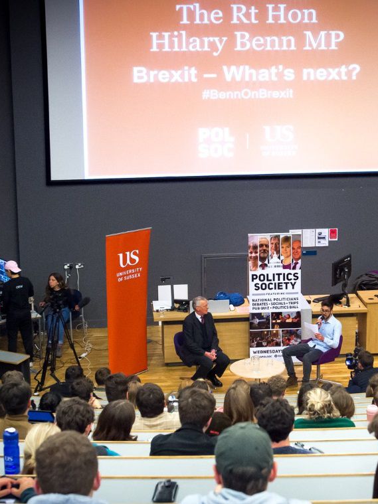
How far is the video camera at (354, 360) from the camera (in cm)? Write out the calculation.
Endpoints: (355, 347), (355, 370)
Real size ≈ 24.2 cm
Size in the image = 370 − 347 = 23 px
Focal length ≈ 830 px
Distance = focal length × real size / size in the image = 830 × 24.2 / 23 = 873.3 cm
